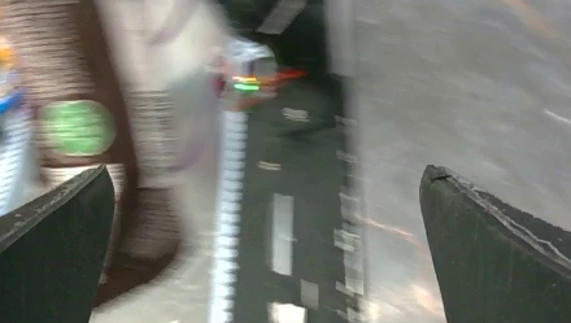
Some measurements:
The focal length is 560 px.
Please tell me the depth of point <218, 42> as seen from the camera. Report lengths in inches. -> 24.9
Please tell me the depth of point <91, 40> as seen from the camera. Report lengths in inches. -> 7.2
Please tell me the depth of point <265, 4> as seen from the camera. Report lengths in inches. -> 17.9
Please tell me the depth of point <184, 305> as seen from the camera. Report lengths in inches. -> 19.6
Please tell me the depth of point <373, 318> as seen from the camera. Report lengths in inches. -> 16.4
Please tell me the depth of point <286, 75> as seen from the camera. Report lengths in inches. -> 21.6
